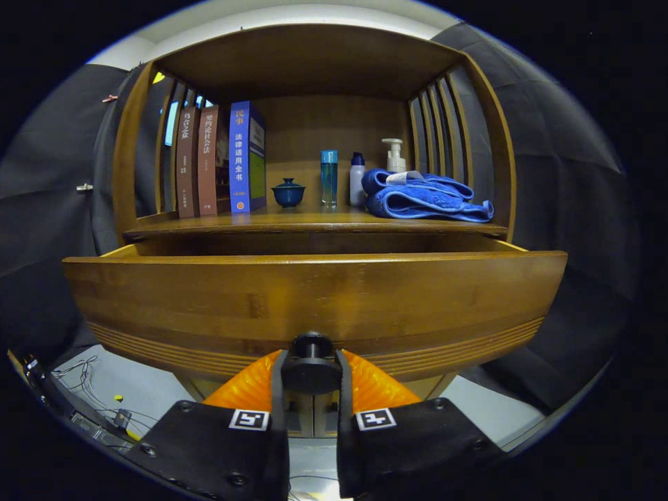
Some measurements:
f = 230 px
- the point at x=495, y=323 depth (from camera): 16.1 cm.
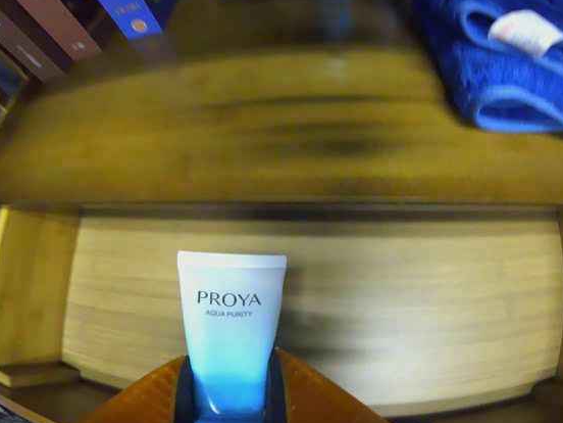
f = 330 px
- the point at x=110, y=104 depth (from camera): 21.9 cm.
